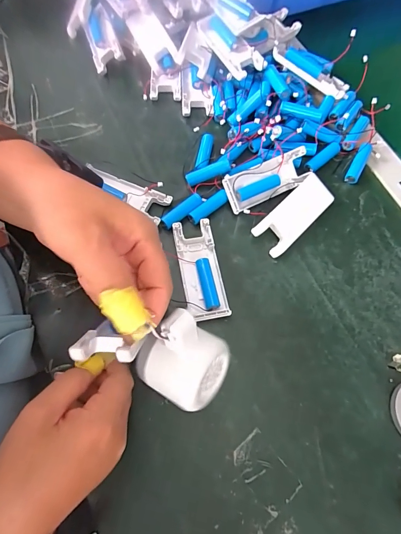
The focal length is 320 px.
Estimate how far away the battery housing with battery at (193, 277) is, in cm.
32.3
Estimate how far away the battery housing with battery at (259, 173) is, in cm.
35.7
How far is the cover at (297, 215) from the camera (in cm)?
34.6
